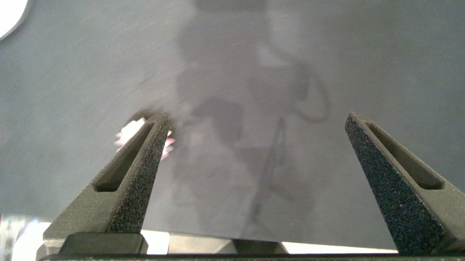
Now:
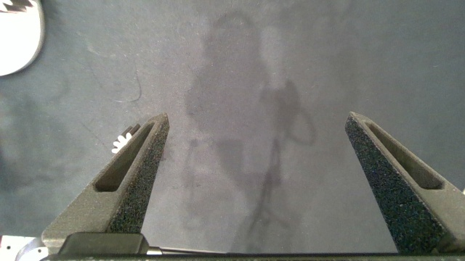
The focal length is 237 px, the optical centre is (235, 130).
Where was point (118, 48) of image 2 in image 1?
[120, 20]
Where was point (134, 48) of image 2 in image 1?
[140, 21]
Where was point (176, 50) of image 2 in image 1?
[191, 24]
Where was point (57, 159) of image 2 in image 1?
[53, 145]
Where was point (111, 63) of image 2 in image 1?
[112, 38]
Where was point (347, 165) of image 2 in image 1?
hidden
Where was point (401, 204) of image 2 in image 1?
on the gripper
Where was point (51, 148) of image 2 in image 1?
[46, 134]
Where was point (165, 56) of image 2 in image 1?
[177, 31]
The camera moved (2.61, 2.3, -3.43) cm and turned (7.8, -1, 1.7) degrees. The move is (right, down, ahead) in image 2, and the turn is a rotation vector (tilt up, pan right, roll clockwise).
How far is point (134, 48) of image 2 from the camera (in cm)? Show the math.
Match in image 1: (140, 21)
Lens distortion: small
With the camera's turn undone = (140, 21) rotated by (-7.8, 1, -1.7) degrees = (147, 61)
Shift in x = 147 − 134 = 13 px
Pixels from centre = 147 − 235 = -88 px
Depth = (focal length × move right − pixels from centre × move ahead) / shift = (237 × 2.61 − (-88) × (-3.43)) / 13 = (618.57 − 301.84) / 13 = 316.73 / 13 = 24.4 cm
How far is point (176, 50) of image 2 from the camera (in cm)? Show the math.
Match in image 1: (191, 24)
Lens distortion: small
With the camera's turn undone = (191, 24) rotated by (-7.8, 1, -1.7) degrees = (195, 62)
Shift in x = 195 − 176 = 19 px
Pixels from centre = 195 − 235 = -40 px
Depth = (focal length × move right − pixels from centre × move ahead) / shift = (237 × 2.61 − (-40) × (-3.43)) / 19 = (618.57 − 137.2) / 19 = 481.37 / 19 = 25.3 cm
